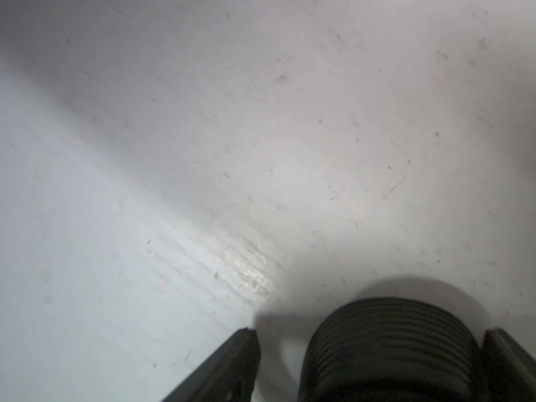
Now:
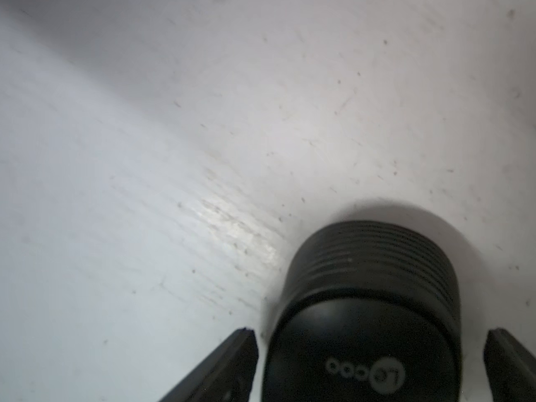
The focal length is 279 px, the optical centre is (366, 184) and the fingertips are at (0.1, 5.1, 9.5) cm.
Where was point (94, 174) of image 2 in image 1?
[129, 238]
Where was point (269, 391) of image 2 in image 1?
out of view
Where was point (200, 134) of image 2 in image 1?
[246, 206]
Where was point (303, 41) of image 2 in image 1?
[357, 126]
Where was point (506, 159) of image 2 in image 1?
out of view
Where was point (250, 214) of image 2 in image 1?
[287, 291]
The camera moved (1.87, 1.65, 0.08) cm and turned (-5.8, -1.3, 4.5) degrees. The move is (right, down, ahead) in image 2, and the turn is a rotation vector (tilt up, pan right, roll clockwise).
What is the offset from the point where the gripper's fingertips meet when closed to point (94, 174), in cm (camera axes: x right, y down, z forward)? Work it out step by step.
In image 1: (129, 238)
Lens distortion: small
Without the rotation = (129, 238) rotated by (5.8, 1.3, -4.5) degrees = (147, 226)
Parallax in x = 147 - 94 = 53 px
Pixels from centre = 147 - 366 = -219 px
Depth = (focal length · move right - pixels from centre · move ahead) / parallax = (279 · 1.87 - (-219) · 0.08) / 53 = (521.73 - (-17.52)) / 53 = 539.25 / 53 = 10.2 cm
Right of the camera = (x - centre x) · depth / focal length = (94 - 366) · 10.2 / 279 = -9.9 cm
Down from the camera = (y - centre y) · depth / focal length = (174 - 184) · 10.2 / 279 = -0.4 cm
From the fingertips = (right, down, depth) - fingertips = (-9.9, -0.4, 10.2) - (0.1, 5.1, 9.5) = (-10.0, -5.5, 0.7) cm
Is that point where the fingertips would close? no
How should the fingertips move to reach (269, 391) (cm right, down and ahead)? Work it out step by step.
In image 1: out of view, so can't triangulate
Depth by eye ≈ 8.1 cm
Right of the camera ≈ -2.8 cm
Down from the camera ≈ 5.6 cm
From the fingertips = (right, down, depth) - fingertips = (-2.8, 5.6, 8.1) - (0.1, 5.1, 9.5) = (-2.9, 0.5, -1.4) cm
Is that point where the fingertips would close? maybe
